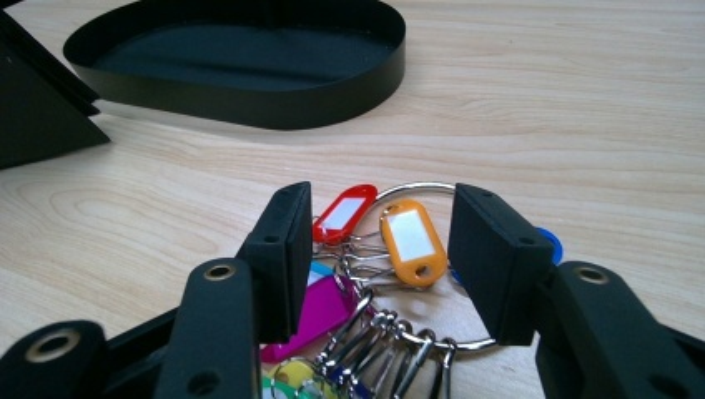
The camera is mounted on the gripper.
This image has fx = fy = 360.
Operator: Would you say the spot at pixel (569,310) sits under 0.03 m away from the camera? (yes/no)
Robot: No.
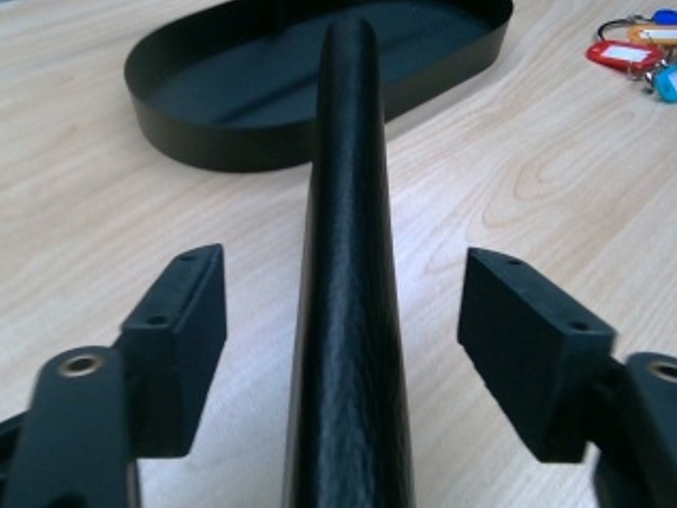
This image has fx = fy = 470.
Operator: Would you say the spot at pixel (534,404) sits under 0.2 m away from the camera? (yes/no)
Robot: Yes.
